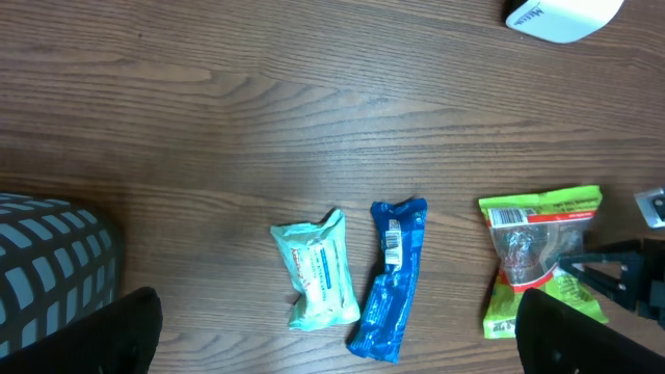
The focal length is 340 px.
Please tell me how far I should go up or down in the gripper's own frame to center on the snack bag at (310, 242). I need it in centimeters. In the tool frame, the vertical correction needed to align with the snack bag at (310, 242) is 12.7 cm down.
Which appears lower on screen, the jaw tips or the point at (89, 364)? In the image, the point at (89, 364) appears lower than the jaw tips.
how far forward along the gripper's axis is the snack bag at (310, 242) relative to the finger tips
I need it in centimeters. About 21.1 cm.
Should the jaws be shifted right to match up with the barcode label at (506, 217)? yes
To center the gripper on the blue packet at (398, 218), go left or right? Looks like right.
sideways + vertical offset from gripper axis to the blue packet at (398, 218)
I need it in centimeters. In the tool frame, pointing the fingers straight at the blue packet at (398, 218) calls for a shift of 7.0 cm right and 11.8 cm down.
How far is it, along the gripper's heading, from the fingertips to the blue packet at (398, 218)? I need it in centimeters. 24.2 cm.
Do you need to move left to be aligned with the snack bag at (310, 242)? yes
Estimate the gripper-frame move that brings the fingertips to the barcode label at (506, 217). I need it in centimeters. Move the gripper 20.2 cm right, 13.1 cm down and 26.7 cm forward.
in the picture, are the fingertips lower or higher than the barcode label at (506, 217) The fingertips are lower in the picture.
